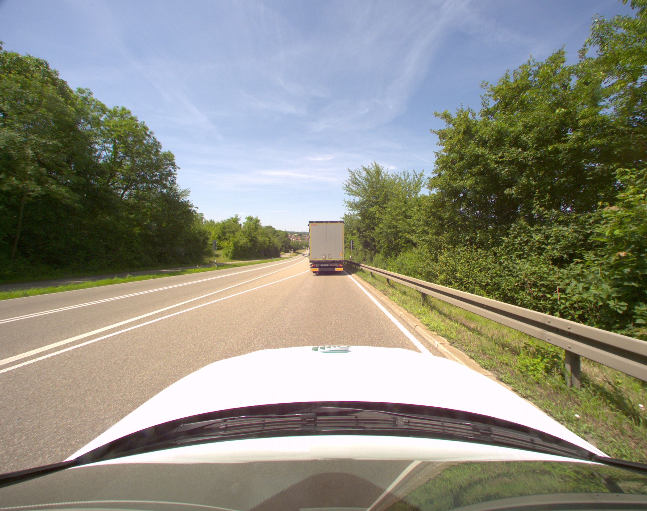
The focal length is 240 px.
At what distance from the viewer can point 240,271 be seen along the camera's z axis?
23523 millimetres

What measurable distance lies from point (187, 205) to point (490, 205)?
36.3 m

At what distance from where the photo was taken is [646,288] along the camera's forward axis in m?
3.22

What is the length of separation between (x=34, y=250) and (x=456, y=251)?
2812cm

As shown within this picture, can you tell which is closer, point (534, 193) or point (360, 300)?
point (534, 193)

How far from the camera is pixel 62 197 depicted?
15.9 m

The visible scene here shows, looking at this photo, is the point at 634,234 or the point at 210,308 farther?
the point at 210,308

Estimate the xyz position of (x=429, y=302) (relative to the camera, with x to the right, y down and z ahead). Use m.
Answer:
(2.80, 1.32, 6.67)

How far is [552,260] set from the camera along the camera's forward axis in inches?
248

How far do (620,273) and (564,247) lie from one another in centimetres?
242

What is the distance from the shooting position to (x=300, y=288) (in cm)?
1103

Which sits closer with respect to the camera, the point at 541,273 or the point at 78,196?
the point at 541,273

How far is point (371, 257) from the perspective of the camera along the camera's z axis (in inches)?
1081

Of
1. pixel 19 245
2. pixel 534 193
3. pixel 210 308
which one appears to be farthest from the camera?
pixel 19 245

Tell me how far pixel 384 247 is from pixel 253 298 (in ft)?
49.3

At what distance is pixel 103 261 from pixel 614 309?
30.4 meters

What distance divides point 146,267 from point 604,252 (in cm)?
3330

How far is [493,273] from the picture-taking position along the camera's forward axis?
683 cm

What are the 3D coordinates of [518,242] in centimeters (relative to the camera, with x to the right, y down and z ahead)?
(568, -34, 723)

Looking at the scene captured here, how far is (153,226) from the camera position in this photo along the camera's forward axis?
104 feet

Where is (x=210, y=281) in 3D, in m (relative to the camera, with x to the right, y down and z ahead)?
(-7.25, 1.64, 14.87)

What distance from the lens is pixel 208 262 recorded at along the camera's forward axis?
45739 mm

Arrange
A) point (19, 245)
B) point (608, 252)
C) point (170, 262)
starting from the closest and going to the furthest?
point (608, 252), point (19, 245), point (170, 262)
